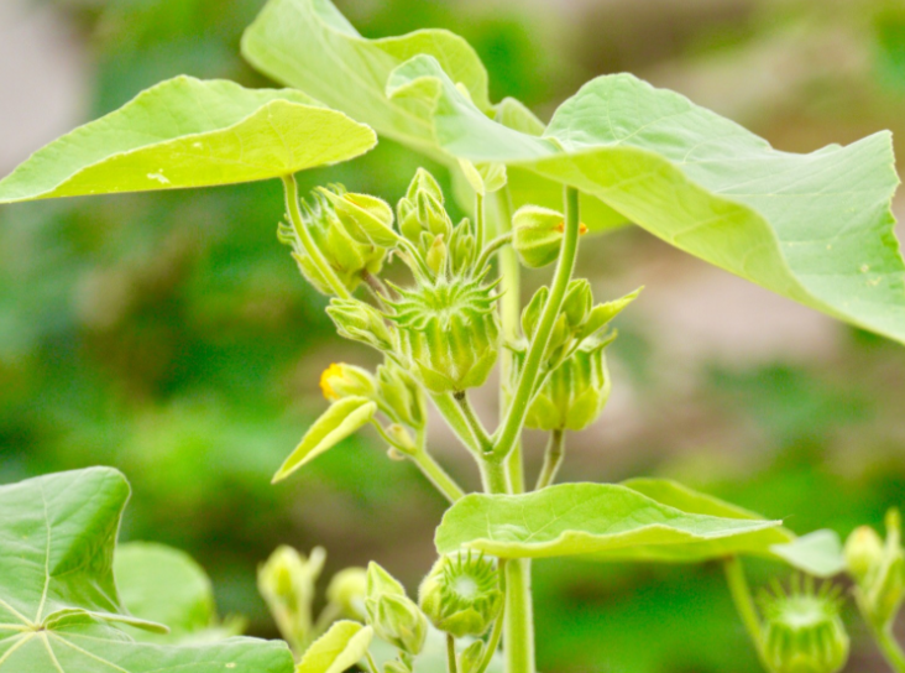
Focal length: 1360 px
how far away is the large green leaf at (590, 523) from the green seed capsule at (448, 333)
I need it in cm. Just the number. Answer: 3.8
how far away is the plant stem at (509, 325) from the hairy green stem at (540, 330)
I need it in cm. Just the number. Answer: 4.0
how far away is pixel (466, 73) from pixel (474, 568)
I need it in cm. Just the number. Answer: 10.6
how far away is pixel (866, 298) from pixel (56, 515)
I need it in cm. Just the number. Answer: 15.1
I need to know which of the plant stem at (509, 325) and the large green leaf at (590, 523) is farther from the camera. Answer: plant stem
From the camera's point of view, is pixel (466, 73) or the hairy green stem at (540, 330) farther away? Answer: pixel (466, 73)
